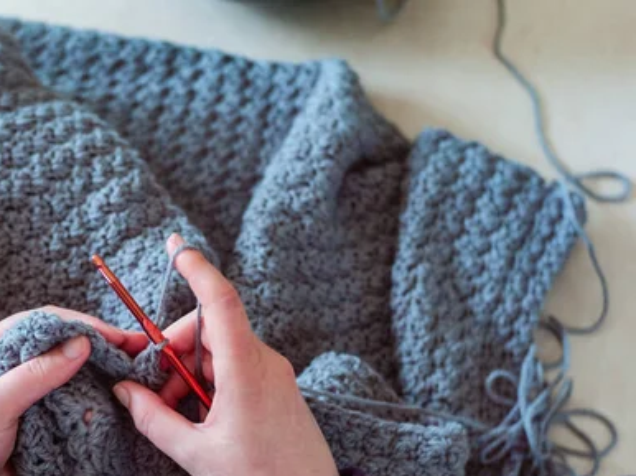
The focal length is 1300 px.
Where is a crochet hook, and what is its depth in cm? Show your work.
Pixel: (152, 331)
Opposite edges: (93, 256), (210, 407)
Size in pixels = sqrt((210 - 93)^2 + (407 - 256)^2) = 191 px
True size ≈ 9.8 cm
Depth = focal length * true size / size in pixels = 1300 * 9.8 / 191 = 66.7 cm
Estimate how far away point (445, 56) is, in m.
0.876
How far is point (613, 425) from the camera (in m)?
0.758
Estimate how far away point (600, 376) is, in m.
0.771
